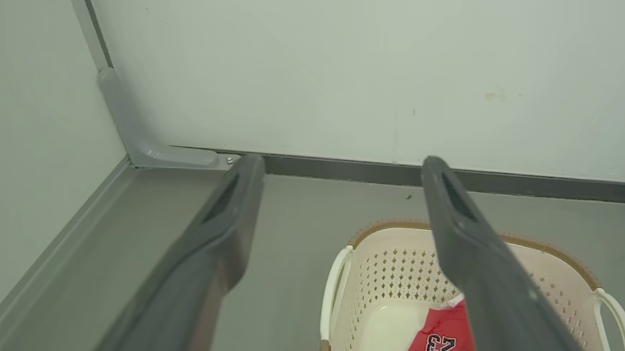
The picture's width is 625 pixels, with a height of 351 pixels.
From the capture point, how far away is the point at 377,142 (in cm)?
73.9

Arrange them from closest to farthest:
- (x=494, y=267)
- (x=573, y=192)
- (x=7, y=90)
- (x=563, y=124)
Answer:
(x=494, y=267) → (x=7, y=90) → (x=563, y=124) → (x=573, y=192)

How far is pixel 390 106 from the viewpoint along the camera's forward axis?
0.68 m

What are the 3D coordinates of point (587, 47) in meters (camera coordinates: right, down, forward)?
(0.407, -0.189, 0.547)

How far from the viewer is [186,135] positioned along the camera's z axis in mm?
818

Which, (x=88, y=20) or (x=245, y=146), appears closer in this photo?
(x=88, y=20)

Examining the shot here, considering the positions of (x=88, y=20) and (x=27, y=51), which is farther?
(x=88, y=20)

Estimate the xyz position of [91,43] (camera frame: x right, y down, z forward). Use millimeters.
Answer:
(-364, -220, 664)

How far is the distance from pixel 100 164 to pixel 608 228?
0.91 metres

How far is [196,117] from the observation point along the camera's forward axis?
784 millimetres

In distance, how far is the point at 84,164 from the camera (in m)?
0.69

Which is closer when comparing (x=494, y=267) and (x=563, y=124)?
(x=494, y=267)

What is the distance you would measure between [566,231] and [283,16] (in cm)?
60.5

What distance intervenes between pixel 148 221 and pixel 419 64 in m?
0.56

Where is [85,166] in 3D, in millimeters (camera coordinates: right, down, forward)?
(-381, -15, 693)

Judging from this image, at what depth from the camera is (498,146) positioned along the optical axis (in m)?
0.69

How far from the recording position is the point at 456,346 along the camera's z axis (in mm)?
525

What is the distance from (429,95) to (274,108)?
0.910 ft

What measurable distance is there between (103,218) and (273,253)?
13.61 inches

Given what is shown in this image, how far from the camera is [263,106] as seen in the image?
0.73 metres

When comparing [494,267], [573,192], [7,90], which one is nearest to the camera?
[494,267]

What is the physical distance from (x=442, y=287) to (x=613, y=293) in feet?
0.91

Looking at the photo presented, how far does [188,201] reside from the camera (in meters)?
0.80
